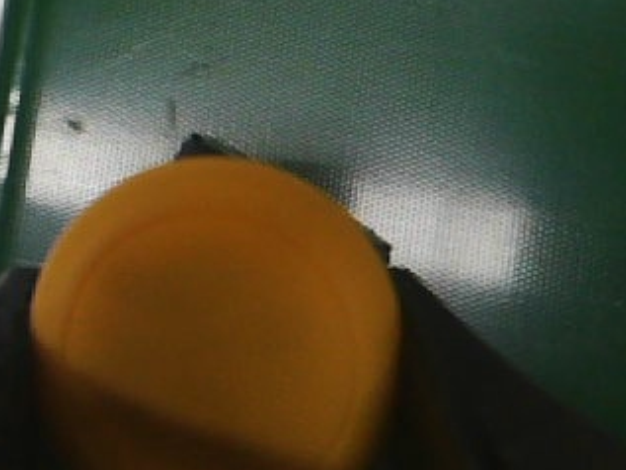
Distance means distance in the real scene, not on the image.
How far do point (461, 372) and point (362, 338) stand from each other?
0.011m

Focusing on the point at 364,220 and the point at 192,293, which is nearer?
the point at 192,293

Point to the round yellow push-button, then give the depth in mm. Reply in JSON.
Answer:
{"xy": [216, 354], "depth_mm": 102}

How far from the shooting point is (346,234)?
0.358 ft

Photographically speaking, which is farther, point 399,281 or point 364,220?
point 364,220

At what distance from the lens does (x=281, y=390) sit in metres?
0.103

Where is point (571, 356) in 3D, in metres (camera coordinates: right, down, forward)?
(0.048, 0.022, 0.193)

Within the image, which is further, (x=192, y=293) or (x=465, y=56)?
(x=465, y=56)

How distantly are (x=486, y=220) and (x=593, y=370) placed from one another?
3.3 centimetres

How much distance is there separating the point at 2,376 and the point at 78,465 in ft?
0.048

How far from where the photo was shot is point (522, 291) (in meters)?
0.192

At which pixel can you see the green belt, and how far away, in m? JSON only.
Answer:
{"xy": [514, 76], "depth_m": 0.191}

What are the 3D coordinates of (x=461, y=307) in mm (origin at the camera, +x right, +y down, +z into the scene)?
(28, 13, 192)

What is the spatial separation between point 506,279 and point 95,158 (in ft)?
0.270

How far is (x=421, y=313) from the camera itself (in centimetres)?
11.1

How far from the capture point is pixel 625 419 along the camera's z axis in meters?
0.194

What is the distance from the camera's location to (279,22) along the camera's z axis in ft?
0.618

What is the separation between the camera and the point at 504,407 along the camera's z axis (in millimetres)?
93

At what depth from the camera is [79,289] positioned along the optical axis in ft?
0.335
